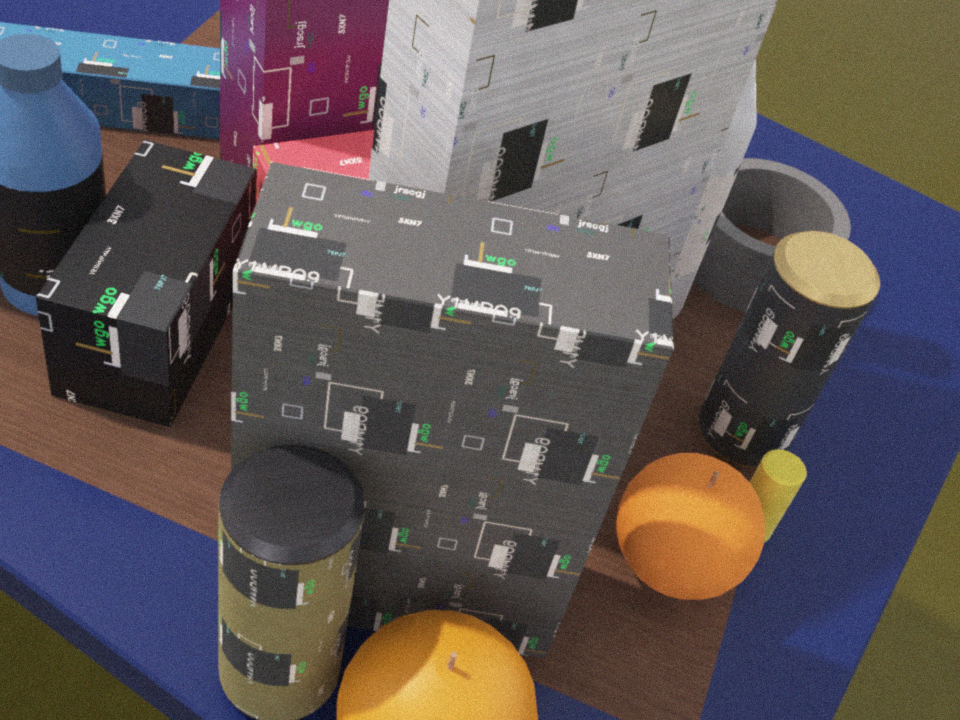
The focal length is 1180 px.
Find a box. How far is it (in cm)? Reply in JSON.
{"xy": [451, 382], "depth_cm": 41.9}
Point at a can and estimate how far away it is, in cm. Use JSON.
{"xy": [787, 345], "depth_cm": 58.2}
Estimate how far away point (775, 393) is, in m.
0.605
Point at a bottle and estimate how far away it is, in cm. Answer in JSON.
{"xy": [42, 166], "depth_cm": 57.2}
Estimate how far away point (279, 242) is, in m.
0.401
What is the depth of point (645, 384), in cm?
41.1
